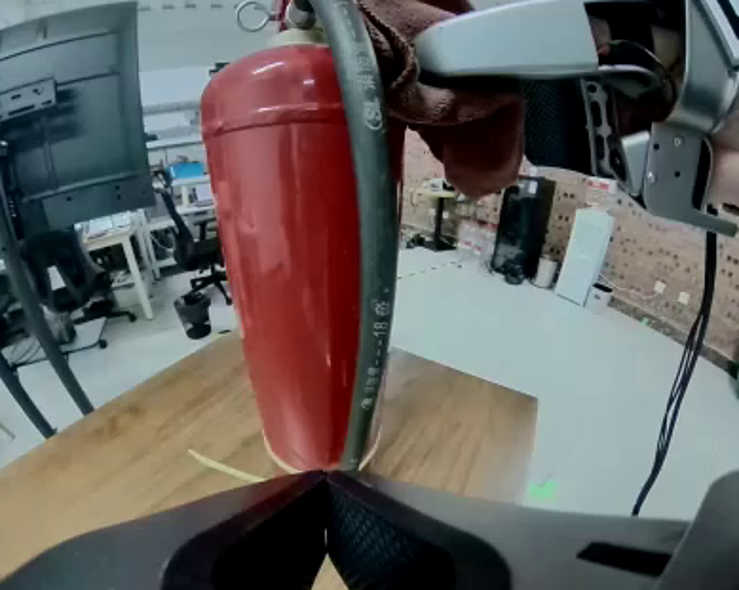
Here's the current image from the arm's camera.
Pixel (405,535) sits 0.060 m from the camera.
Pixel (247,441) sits 0.336 m from the camera.
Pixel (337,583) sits 0.196 m from the camera.
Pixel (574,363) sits 1.830 m from the camera.
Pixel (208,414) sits 0.367 m from the camera.
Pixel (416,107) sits 0.113 m from the camera.
